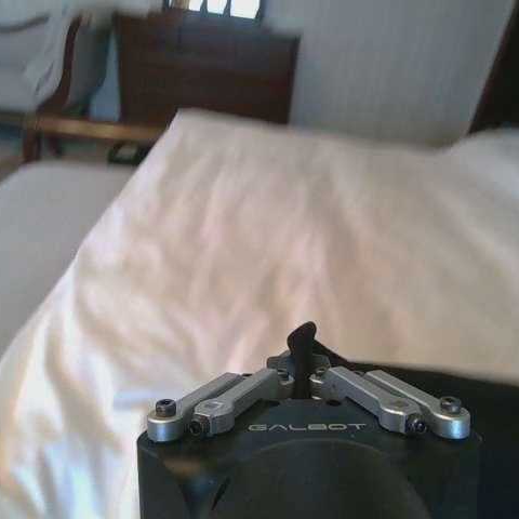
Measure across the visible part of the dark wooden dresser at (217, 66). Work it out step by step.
Actual size ≈ 107.3 cm
Edge pixels: (119, 68), (294, 65)
Apparent size = sqrt((294 - 119)^2 + (68 - 65)^2) = 175 px
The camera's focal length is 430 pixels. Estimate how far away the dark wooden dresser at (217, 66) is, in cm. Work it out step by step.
Distance = focal length * actual size / apparent size = 430 * 107.3 / 175 = 263.7 cm
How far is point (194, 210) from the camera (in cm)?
86.0
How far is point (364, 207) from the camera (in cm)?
97.5
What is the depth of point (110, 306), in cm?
57.2
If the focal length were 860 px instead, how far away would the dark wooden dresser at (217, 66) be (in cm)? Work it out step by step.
Distance = focal length * actual size / apparent size = 860 * 107.3 / 175 = 527.3 cm
